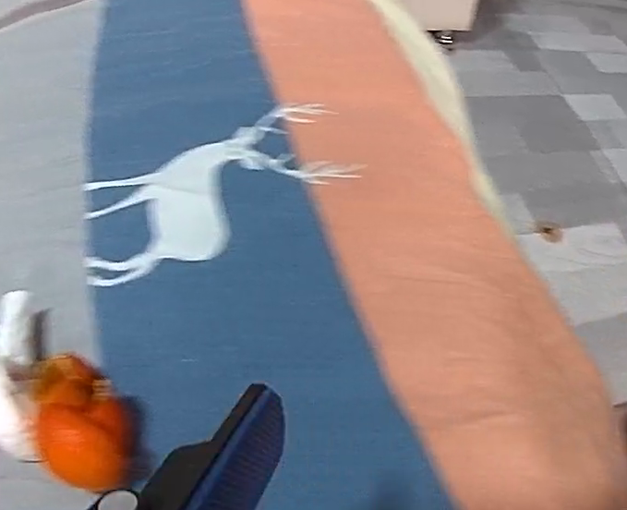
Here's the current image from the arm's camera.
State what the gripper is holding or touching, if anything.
Nothing that can be seen.
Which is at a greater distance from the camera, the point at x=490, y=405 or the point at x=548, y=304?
The farther one is the point at x=548, y=304.
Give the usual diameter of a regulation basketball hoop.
A regulation basketball hoop is about 46 centimetres (18 inches) across on the inside.
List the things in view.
A striped cloth with a deer print, an orange fruit-like object, a white object beside it, part of a gripper, and a grey patterned floor with a small brown spot.
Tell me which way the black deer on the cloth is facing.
The deer is white, not black; its head points right.
